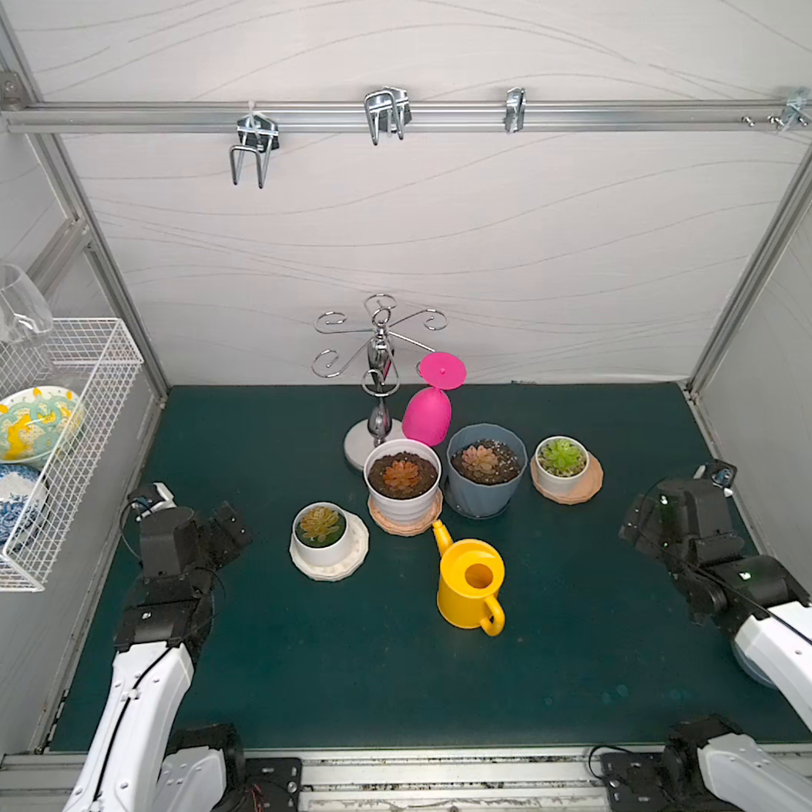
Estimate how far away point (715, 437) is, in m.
1.220
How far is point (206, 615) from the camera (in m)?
0.615
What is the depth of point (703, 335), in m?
1.186
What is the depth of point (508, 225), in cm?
99.4
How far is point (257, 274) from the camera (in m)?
1.064
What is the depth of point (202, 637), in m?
0.590
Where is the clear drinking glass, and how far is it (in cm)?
(9, 307), 71.6 cm
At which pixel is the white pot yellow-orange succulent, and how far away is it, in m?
(322, 531), 0.921 m
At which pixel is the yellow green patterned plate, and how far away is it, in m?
(32, 424), 0.724 m
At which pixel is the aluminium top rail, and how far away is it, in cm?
(72, 119), 80.3 cm
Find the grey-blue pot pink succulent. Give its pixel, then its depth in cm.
(484, 462), 98.0 cm
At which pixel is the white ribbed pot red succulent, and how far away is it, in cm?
(403, 474), 95.8 cm
